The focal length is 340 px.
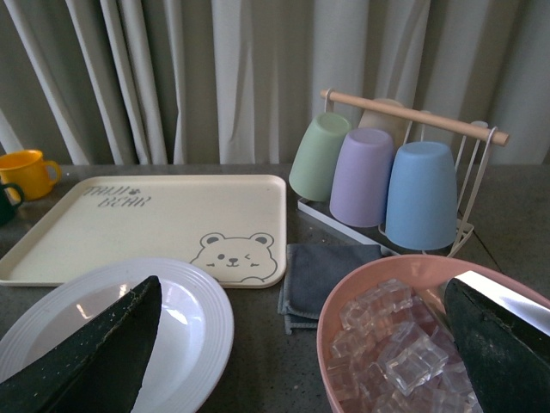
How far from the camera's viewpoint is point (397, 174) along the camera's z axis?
1.210ft

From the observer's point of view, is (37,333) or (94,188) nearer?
(37,333)

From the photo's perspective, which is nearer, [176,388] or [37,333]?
[176,388]

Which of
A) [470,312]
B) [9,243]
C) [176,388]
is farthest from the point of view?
[9,243]

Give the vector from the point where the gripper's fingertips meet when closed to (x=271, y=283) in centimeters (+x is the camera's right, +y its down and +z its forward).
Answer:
(-1.2, 6.5, 30.9)

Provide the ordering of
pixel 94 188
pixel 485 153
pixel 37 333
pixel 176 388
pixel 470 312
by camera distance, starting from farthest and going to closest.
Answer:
pixel 94 188 → pixel 485 153 → pixel 37 333 → pixel 176 388 → pixel 470 312

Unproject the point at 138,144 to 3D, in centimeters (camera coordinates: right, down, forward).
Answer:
(-26.9, -13.1, 67.3)

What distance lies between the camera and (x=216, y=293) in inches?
14.11

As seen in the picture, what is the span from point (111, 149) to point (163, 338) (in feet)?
1.583

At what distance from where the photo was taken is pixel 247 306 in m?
0.386

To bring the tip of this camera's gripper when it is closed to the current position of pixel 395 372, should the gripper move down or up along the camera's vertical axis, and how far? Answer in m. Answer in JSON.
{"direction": "down", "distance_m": 0.099}

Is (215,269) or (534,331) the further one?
(215,269)

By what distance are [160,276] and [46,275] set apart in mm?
169

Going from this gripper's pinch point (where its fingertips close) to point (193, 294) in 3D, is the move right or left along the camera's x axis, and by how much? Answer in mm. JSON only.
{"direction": "left", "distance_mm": 95}

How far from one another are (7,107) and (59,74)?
0.409 feet

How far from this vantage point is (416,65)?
56.0cm

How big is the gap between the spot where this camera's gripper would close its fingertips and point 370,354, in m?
0.213

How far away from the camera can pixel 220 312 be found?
337 millimetres

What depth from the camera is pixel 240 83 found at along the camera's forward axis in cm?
58.9

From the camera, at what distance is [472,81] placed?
1.939 feet

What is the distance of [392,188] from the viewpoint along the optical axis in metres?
0.380

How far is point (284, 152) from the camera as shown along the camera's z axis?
68.3 centimetres

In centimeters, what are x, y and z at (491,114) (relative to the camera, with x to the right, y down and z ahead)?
(41.5, -18.5, 64.9)

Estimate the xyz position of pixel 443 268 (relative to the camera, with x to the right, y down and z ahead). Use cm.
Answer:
(15.2, 5.2, 30.6)

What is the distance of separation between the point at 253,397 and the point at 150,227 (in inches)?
12.05

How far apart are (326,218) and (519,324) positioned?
1.404ft

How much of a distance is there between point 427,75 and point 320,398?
54.3cm
